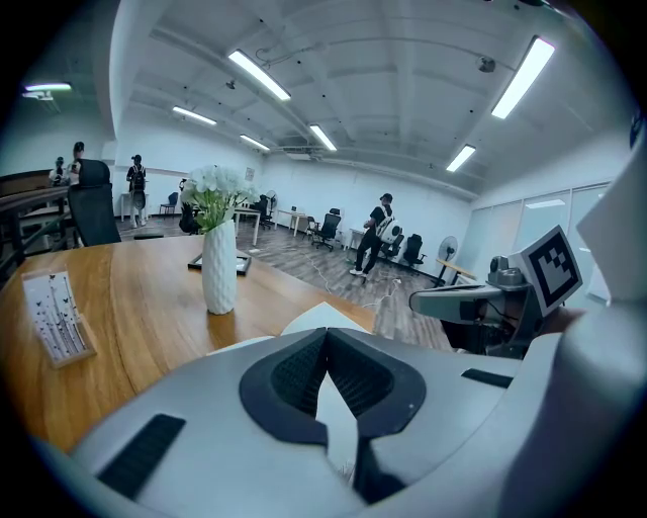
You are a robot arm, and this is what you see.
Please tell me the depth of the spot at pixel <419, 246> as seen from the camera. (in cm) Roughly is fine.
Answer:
roughly 411 centimetres
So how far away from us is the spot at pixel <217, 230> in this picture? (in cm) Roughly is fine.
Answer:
roughly 24 centimetres
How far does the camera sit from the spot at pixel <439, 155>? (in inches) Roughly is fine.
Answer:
roughly 129 inches
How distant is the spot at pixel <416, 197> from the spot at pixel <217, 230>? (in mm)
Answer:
roughly 5193 millimetres
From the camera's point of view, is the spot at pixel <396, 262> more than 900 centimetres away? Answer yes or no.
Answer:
no
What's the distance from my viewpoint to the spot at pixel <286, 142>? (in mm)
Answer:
roughly 4786 millimetres
